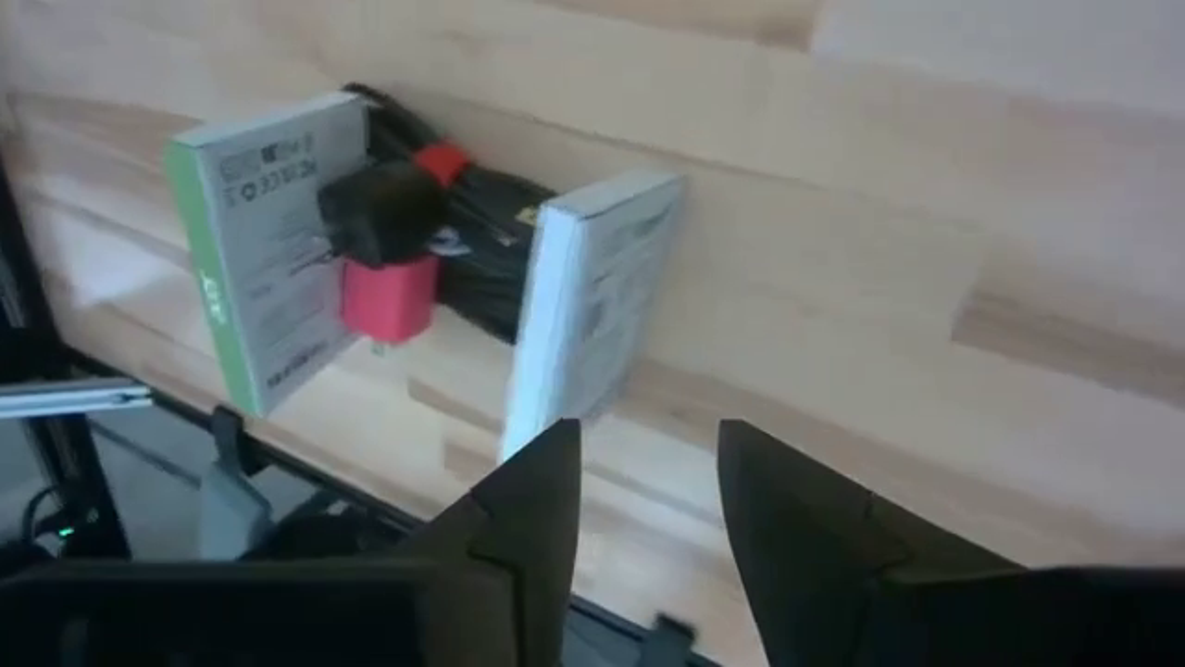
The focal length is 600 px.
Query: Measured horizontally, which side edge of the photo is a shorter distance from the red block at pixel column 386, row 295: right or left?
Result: left
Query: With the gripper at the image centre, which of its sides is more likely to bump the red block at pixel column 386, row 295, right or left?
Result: left
